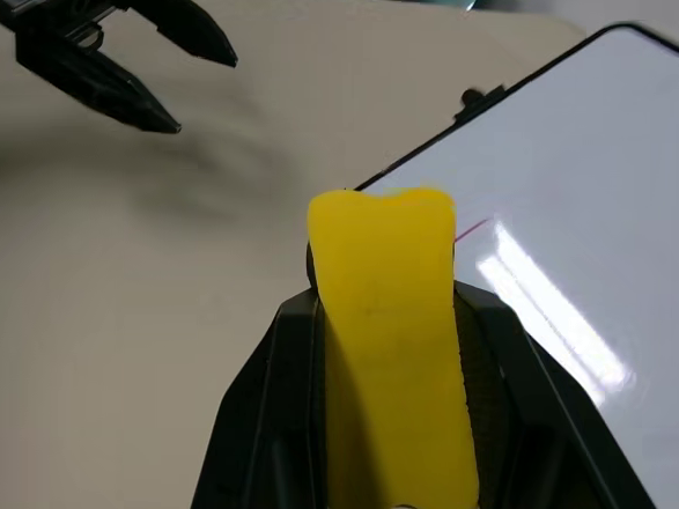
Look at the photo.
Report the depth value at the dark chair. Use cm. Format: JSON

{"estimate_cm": null}

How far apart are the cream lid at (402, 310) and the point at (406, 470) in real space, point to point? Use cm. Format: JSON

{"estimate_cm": null}

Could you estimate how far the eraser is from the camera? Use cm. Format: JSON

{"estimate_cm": 8.3}

